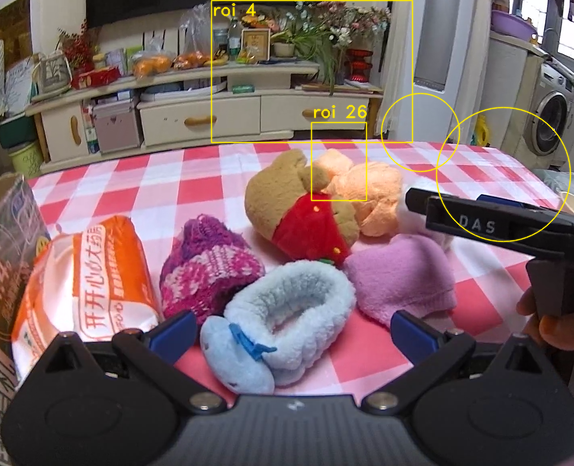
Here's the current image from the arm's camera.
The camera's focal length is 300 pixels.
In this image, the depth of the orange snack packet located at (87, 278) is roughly 12.6 centimeters.
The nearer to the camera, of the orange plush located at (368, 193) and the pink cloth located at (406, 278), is the pink cloth.
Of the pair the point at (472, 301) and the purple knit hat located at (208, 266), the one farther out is the point at (472, 301).
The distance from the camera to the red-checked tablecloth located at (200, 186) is 32.3 centimeters.
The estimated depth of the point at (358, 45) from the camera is 126.5 centimeters.
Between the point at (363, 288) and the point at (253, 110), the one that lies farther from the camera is the point at (253, 110).
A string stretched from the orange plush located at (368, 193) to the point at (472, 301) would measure 12.8 centimeters.
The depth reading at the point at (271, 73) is 112.3 centimeters.
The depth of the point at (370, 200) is 24.3 centimeters.
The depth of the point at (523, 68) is 104.7 centimeters.
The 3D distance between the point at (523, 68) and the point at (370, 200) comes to 167.8 centimeters.
